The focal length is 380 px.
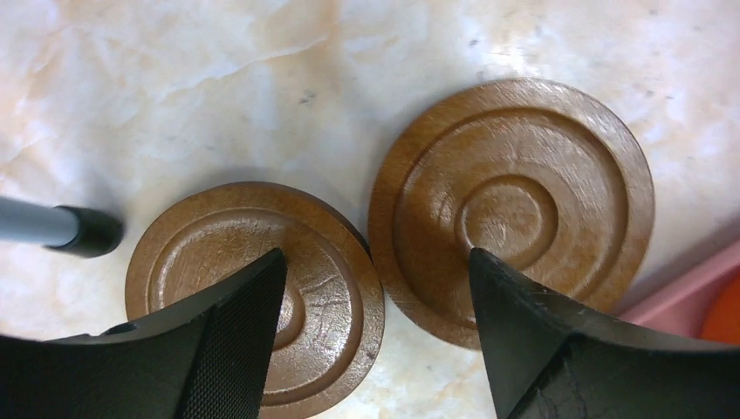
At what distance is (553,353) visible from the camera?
7.9 centimetres

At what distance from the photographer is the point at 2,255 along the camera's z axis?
0.538 ft

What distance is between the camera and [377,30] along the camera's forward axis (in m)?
0.141

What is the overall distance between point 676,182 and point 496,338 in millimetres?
107

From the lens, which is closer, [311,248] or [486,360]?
[486,360]

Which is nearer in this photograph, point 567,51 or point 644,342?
point 644,342

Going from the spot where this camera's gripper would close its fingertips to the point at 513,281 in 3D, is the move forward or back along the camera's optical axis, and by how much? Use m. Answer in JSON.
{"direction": "back", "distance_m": 0.042}

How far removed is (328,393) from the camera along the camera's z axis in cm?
16.5

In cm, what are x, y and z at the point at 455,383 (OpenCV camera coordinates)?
(3.7, 8.2, 17.6)

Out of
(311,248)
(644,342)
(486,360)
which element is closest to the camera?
(644,342)

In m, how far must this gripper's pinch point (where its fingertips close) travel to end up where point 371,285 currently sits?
0.012

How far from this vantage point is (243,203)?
0.482ft

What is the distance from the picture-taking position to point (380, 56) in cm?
14.3

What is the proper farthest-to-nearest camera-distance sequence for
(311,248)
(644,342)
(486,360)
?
(311,248) → (486,360) → (644,342)

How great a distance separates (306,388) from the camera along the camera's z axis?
16.5 centimetres

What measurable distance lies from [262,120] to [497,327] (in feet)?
0.375

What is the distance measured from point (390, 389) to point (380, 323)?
0.139ft

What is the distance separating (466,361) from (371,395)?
0.048 meters

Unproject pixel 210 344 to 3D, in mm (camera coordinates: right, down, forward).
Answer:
(-36, 29, 81)

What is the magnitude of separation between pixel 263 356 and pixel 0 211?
8.5cm

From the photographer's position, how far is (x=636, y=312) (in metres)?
0.155

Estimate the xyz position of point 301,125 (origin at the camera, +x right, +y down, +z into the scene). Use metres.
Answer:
(-0.030, -0.033, 0.149)

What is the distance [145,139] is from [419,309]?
132mm

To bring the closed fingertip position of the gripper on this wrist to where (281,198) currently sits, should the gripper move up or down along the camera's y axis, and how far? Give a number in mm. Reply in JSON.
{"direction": "up", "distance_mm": 24}

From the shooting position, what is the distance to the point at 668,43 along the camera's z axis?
0.140m

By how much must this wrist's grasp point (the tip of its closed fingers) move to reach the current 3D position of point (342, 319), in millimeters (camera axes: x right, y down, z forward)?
(-14, 27, 9)

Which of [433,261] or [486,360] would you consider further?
[433,261]
